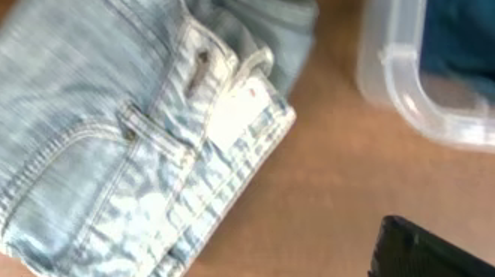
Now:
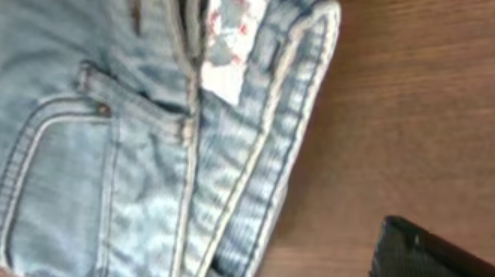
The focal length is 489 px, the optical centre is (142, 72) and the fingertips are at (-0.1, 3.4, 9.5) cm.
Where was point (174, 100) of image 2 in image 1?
[190, 139]
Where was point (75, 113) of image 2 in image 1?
[111, 132]
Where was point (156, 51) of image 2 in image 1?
[195, 107]
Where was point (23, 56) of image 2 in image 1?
[84, 86]
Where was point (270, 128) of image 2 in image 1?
[238, 170]
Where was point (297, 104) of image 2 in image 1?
[254, 162]
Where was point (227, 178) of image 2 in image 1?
[201, 194]
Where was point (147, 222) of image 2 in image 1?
[137, 214]
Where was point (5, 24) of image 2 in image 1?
[83, 62]
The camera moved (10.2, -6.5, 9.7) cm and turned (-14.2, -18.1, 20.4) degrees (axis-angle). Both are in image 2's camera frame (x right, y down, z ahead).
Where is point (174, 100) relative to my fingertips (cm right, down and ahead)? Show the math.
Match in image 1: (190, 139)
Lens distortion: small
Without the rotation = (190, 139) rotated by (14.2, 18.1, -20.4) degrees = (355, -33)
Shift in x = 355 - 174 = 181 px
Pixels from centre = 355 - 142 = 213 px
Depth = (focal length * move right - pixels from centre * move ahead) / shift = (489 * 10.2 - 213 * 9.7) / 181 = (4987.8 - 2066.1) / 181 = 2921.7 / 181 = 16.1 cm
Right of the camera = (x - centre x) * depth / focal length = (174 - 142) * 16.1 / 489 = 1.1 cm
Down from the camera = (y - centre y) * depth / focal length = (100 - 72) * 16.1 / 489 = 0.9 cm
From the fingertips = (right, down, depth) - fingertips = (1.1, 0.9, 16.1) - (-0.1, 3.4, 9.5) = (1.2, -2.5, 6.6) cm
Is that point where the fingertips would close? no
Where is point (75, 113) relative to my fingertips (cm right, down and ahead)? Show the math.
Match in image 1: (111, 132)
Lens distortion: small
Without the rotation = (111, 132) rotated by (14.2, 18.1, -20.4) degrees = (268, -9)
Shift in x = 268 - 75 = 193 px
Pixels from centre = 268 - 142 = 126 px
Depth = (focal length * move right - pixels from centre * move ahead) / shift = (489 * 10.2 - 126 * 9.7) / 193 = (4987.8 - 1222.2) / 193 = 3765.6 / 193 = 19.5 cm
Right of the camera = (x - centre x) * depth / focal length = (75 - 142) * 19.5 / 489 = -2.7 cm
Down from the camera = (y - centre y) * depth / focal length = (113 - 72) * 19.5 / 489 = 1.6 cm
From the fingertips = (right, down, depth) - fingertips = (-2.7, 1.6, 19.5) - (-0.1, 3.4, 9.5) = (-2.6, -1.8, 10.0) cm
Is that point where the fingertips would close? no
